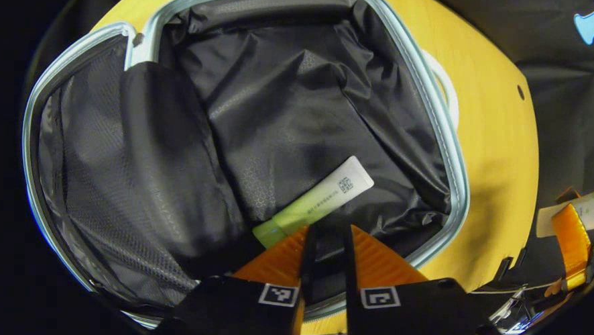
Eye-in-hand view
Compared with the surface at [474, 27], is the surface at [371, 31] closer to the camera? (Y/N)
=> Y
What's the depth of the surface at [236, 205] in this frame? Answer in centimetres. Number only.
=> 16.8
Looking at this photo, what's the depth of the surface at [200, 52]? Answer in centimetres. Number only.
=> 16.8
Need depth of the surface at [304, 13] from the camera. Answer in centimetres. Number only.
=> 16.6
